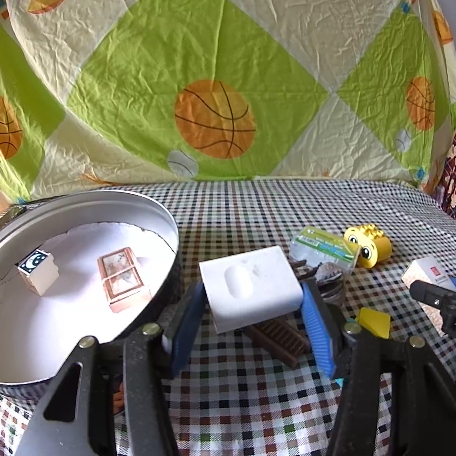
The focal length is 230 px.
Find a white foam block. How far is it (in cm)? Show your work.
Location: (249, 288)
Edges: (208, 298), (295, 275)
Size in pixels = √((295 - 208)² + (298 - 275)²) = 90 px
True size ≈ 4.6 cm
Depth = focal length · true size / size in pixels = 230 · 4.6 / 90 = 11.8 cm
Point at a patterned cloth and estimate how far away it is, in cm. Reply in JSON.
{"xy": [236, 401], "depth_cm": 12.0}
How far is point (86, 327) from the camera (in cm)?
14.5
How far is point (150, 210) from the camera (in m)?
0.24
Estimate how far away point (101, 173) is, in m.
0.39
